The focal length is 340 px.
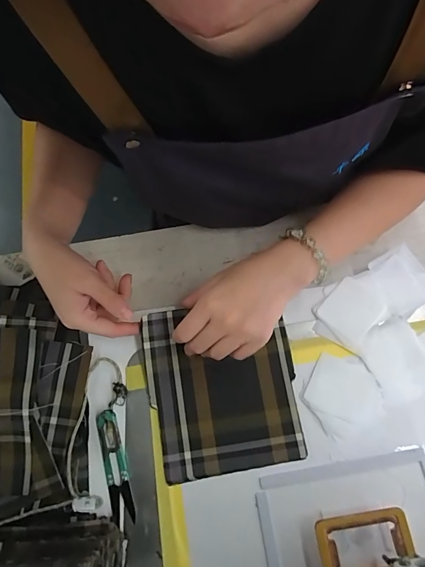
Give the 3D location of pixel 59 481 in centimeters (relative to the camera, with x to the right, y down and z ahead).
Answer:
(-15.0, 19.4, 33.4)

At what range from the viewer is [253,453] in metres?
0.338

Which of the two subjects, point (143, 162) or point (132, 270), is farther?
point (132, 270)

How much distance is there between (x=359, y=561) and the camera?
316mm

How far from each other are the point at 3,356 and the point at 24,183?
1.186 m

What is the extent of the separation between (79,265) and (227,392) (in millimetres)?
196

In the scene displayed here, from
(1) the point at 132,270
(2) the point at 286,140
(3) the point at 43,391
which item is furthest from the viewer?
(1) the point at 132,270

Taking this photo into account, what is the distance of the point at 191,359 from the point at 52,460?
168 mm

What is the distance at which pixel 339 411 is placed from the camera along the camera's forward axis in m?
0.344

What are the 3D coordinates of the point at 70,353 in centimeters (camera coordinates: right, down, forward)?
(-15.1, 7.5, 36.1)

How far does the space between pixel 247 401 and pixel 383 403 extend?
138mm

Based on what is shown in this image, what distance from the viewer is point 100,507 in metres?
0.327

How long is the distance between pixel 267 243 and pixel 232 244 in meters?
0.043

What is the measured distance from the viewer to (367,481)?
1.074 ft

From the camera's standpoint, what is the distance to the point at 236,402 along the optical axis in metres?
0.349

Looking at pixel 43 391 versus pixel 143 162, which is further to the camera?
pixel 43 391

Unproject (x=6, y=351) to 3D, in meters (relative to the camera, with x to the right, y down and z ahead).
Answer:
(-0.206, 0.068, 0.339)

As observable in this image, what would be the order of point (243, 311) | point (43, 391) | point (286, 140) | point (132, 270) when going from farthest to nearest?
point (132, 270), point (43, 391), point (243, 311), point (286, 140)

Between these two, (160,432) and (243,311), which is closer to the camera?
(243,311)

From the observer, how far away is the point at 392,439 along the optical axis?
0.336 m

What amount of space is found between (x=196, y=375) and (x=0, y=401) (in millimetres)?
191

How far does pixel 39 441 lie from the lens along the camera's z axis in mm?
337

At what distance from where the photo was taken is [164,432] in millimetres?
345
